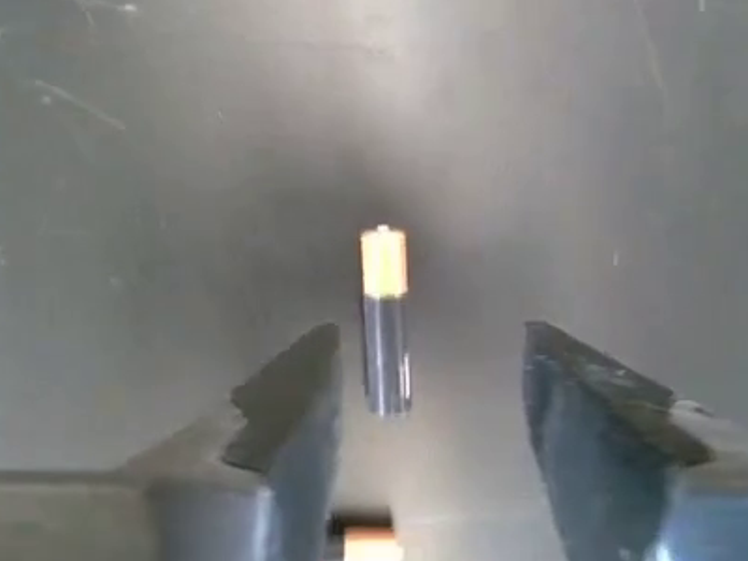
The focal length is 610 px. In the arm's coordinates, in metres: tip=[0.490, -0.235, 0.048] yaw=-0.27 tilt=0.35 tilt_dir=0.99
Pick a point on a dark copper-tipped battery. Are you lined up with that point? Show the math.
Dark copper-tipped battery: pixel (388, 322)
Going straight down, the gripper lands at: (396, 316)
Error right in the picture ≈ -0.002 m
Error up in the picture ≈ -0.001 m
Picture right, in the arm's axes = (cos(yaw), sin(yaw)) = (cos(-0.27), sin(-0.27)) = (0.964, -0.267)
Picture up, in the arm's axes = (-sin(yaw), cos(yaw)) = (0.267, 0.964)
Move = error right · picture right + error up · picture up = -0.002 · (0.964, -0.267) + (-0.001) · (0.267, 0.964) = (-0.002, 0.000) m
New position = tip + move = (0.490, -0.235) + (-0.002, 0.000) = (0.488, -0.235) m
Distance to move = √((-0.002)² + 0.000²) = 0.002 m
Lined up (within 0.02 m)? 0.002 < 0.02, so yes
